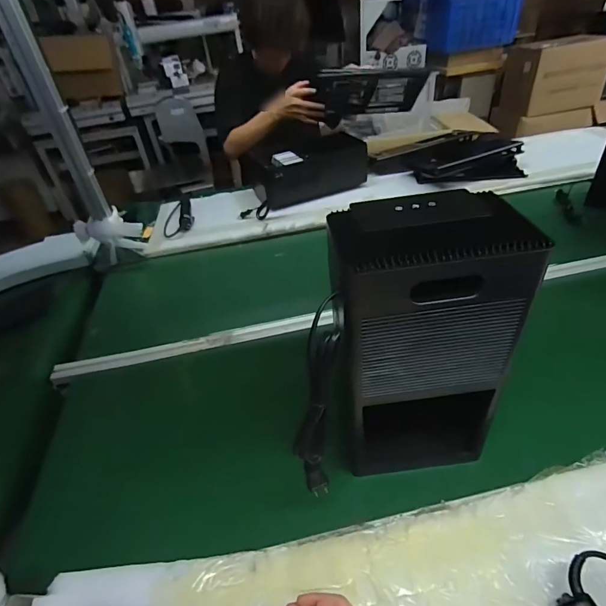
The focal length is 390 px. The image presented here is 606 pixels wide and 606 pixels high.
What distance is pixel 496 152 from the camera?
141.4 centimetres

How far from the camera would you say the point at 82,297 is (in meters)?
1.006

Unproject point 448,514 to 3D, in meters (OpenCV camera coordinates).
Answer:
(0.186, 0.272, 0.481)

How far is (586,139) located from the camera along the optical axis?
133.0 cm

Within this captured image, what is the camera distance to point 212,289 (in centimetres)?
103.7

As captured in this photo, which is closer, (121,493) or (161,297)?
(121,493)

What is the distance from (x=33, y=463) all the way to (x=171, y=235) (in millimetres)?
742

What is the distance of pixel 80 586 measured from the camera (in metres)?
0.442

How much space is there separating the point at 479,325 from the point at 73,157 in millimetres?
986

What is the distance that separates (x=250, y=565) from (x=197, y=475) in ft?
0.992

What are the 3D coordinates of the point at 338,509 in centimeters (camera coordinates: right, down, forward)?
(6.8, 40.1, 72.6)

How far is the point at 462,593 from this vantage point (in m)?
0.411

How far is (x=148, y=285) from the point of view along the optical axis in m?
1.049

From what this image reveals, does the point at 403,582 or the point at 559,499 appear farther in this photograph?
the point at 559,499

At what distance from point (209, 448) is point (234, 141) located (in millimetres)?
1149

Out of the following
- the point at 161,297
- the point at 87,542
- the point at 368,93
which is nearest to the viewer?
the point at 87,542

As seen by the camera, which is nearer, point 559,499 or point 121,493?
point 559,499

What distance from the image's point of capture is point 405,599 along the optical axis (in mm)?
411

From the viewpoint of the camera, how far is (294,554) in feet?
1.500

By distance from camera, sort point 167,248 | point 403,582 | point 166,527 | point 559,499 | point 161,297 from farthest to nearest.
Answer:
point 167,248, point 161,297, point 166,527, point 559,499, point 403,582

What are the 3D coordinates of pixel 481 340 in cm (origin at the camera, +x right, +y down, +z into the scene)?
(19.2, 4.1, 41.8)

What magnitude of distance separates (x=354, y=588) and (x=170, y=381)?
0.479 m

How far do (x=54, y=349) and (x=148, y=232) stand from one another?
507 millimetres
